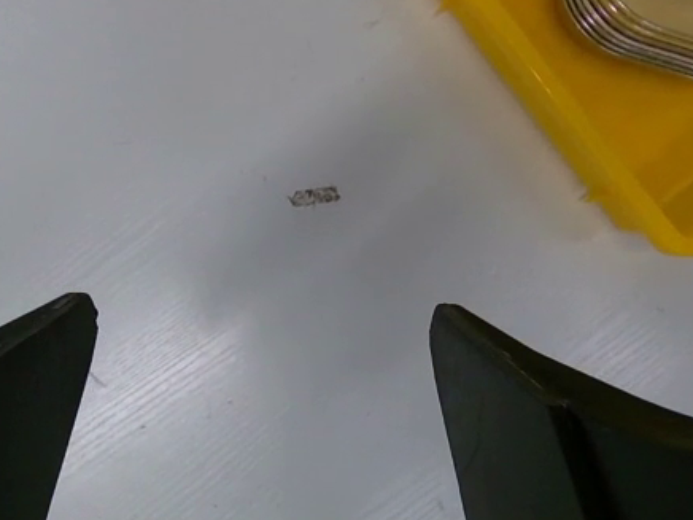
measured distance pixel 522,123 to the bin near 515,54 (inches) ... 2.7
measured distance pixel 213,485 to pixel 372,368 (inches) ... 4.7
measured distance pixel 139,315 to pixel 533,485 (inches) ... 12.6
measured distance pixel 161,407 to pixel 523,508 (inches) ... 12.4
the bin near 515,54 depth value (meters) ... 0.341
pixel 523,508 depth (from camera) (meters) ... 0.095
